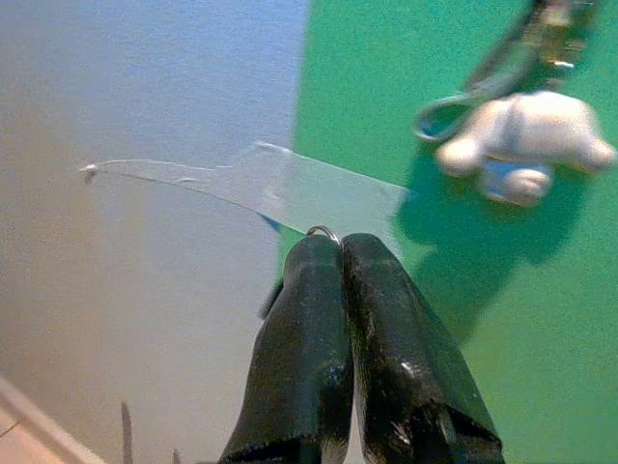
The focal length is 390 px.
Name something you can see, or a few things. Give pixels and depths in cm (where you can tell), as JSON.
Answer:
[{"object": "small metal ring", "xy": [323, 233]}, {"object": "plush charm", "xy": [521, 145], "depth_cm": 11.6}]

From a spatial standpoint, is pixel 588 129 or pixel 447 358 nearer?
pixel 447 358

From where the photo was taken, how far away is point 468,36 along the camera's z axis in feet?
0.422

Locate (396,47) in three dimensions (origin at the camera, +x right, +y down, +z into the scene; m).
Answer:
(0.033, -0.067, 0.146)

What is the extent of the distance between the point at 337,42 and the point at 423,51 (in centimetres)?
3.8

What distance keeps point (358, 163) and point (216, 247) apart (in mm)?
129

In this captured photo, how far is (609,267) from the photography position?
0.450ft

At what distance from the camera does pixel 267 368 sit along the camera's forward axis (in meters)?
0.059

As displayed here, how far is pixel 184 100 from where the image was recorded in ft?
0.742

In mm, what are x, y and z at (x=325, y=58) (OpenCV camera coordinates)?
(7, -72, 167)

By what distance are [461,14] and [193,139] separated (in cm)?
16.1

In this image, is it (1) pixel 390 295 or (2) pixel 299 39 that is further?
(2) pixel 299 39

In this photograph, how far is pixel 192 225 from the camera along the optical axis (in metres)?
0.267

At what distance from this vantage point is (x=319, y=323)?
0.204 ft

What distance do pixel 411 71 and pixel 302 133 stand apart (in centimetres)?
6.2

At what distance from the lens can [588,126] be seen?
11.1cm

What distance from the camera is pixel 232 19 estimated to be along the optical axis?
0.188 metres

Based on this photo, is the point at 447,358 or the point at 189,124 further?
the point at 189,124
